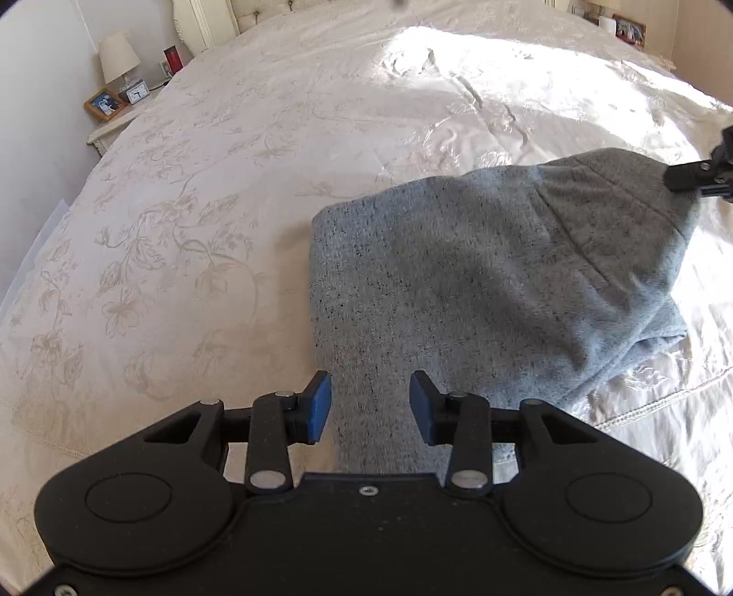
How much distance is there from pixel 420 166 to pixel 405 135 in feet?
0.270

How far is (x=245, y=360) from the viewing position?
25.7cm

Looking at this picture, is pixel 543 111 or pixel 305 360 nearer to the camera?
pixel 305 360

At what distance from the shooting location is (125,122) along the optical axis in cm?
109.4

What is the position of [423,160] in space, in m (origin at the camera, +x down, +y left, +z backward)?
(-0.167, -0.060, -0.382)

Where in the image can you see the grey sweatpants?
(481, 266)

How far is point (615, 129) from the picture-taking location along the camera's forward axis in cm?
39.8

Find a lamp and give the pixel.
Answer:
[119, 57]

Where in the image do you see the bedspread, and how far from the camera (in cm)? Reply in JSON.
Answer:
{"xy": [206, 192], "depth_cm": 41.3}

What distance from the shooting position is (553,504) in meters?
0.049

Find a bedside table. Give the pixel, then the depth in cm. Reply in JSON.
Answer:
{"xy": [112, 131], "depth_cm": 111.0}

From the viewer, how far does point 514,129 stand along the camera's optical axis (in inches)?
16.02

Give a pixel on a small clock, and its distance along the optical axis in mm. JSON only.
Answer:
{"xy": [136, 93], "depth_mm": 1126}

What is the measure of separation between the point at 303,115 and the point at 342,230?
14.31 inches

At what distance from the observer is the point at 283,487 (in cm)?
5.8

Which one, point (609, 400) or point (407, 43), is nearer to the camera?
point (609, 400)

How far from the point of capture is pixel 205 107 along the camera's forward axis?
650 mm

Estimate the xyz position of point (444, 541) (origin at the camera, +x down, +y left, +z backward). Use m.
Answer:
(0.040, -0.012, -0.046)

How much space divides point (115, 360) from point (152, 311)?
2.65 inches

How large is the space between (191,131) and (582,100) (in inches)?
30.32

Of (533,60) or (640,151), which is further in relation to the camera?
(533,60)

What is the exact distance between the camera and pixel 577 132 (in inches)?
15.64
